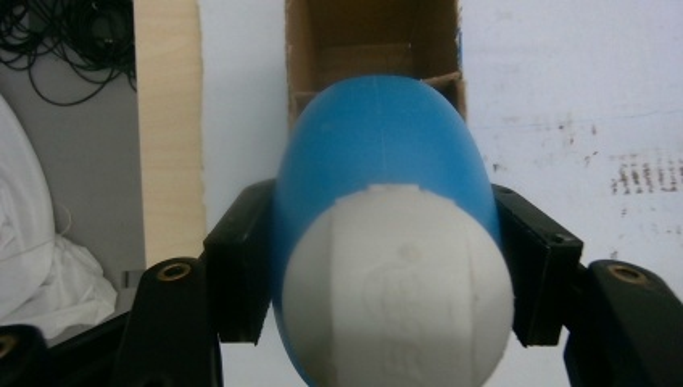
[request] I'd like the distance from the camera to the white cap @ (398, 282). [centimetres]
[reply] About 5.5 cm
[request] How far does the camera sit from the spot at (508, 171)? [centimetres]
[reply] About 34.3 cm
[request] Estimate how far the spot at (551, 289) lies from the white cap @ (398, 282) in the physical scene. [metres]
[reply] About 0.040 m
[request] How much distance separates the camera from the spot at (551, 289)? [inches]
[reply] About 2.9 in
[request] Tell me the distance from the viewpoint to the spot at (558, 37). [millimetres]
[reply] About 343 mm
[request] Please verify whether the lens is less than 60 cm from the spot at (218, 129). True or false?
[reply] True
